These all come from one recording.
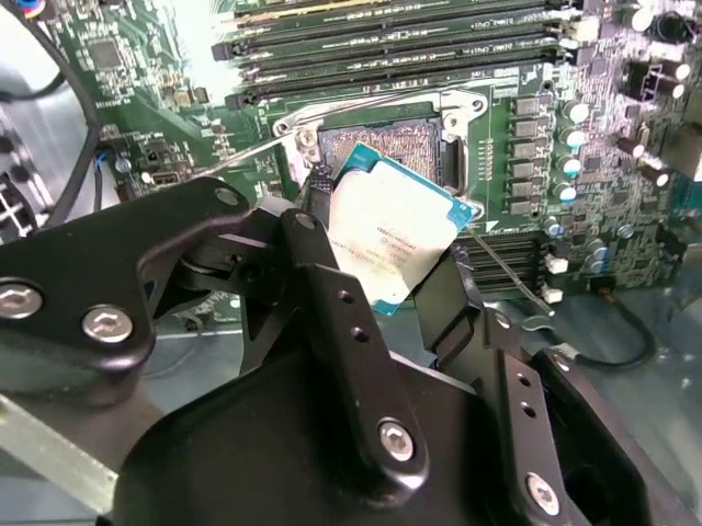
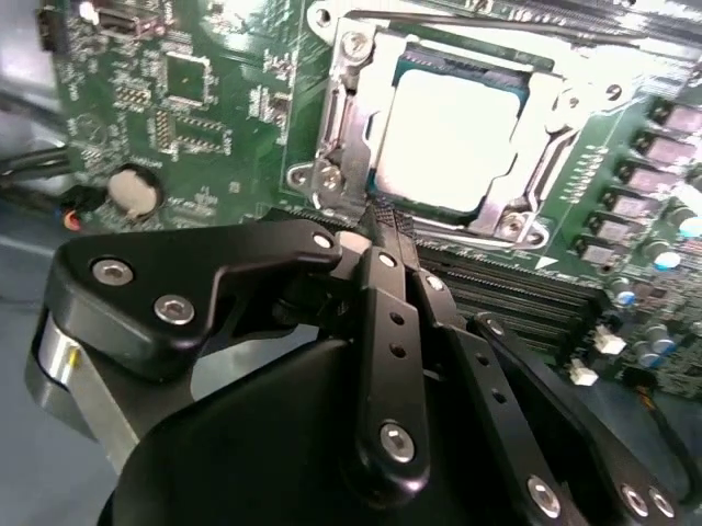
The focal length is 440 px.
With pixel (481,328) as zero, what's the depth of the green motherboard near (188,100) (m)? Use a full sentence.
The green motherboard near (188,100) is farther from the camera than pixel (481,328) by 0.042m.
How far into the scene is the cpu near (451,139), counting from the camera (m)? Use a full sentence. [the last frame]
The camera is separated from the cpu near (451,139) by 0.143m.
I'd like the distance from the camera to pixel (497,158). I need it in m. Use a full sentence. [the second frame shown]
The depth of pixel (497,158) is 0.146m.
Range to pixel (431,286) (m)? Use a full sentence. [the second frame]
Pixel (431,286) has a depth from the camera of 0.123m.
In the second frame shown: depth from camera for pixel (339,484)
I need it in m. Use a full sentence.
The z-distance from the camera to pixel (339,484) is 0.061m.
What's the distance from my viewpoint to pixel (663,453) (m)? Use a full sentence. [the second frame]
From the look of it, pixel (663,453) is 0.174m from the camera.
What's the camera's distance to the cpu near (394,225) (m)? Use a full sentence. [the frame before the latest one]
In camera coordinates, the cpu near (394,225) has a depth of 0.142m.
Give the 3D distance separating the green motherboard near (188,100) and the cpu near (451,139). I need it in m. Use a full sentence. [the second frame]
The green motherboard near (188,100) and the cpu near (451,139) are 0.095m apart.
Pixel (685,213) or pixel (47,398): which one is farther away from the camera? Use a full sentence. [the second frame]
Of pixel (685,213) and pixel (47,398), the more remote from the camera is pixel (685,213).
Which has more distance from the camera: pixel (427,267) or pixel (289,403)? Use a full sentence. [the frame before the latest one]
Of pixel (289,403) and pixel (427,267), the more remote from the camera is pixel (427,267).
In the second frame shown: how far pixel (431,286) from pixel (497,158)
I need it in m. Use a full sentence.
Pixel (431,286) and pixel (497,158) are 0.054m apart.
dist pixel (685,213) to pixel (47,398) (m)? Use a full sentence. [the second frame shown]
The 3D distance between pixel (685,213) and pixel (47,398) comes to 0.191m.
